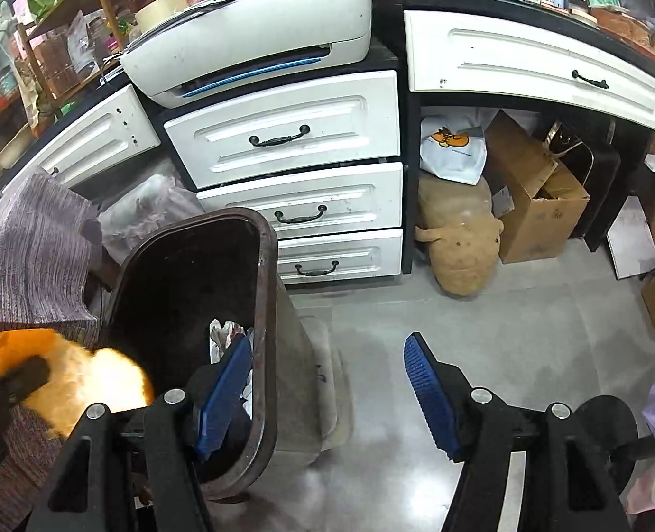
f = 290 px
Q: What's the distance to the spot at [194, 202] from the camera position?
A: It's about 57.4cm away.
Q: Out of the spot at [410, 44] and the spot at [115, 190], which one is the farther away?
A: The spot at [115, 190], I'd say.
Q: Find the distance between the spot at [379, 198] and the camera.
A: It's roughly 56.9cm from the lens.
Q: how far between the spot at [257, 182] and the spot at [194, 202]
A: Approximately 15.3cm.
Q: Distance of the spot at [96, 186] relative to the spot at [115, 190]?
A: Just about 7.9cm.
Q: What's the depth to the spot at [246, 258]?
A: Approximately 36.3cm.
